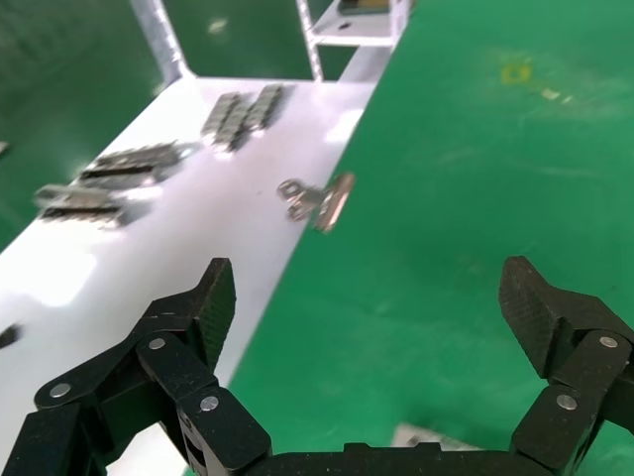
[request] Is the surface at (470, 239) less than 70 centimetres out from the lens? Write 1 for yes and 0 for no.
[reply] 1
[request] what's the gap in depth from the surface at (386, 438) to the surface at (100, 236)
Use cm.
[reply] My estimate is 27 centimetres.
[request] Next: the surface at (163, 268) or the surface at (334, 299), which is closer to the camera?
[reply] Pretty sure it's the surface at (334, 299).
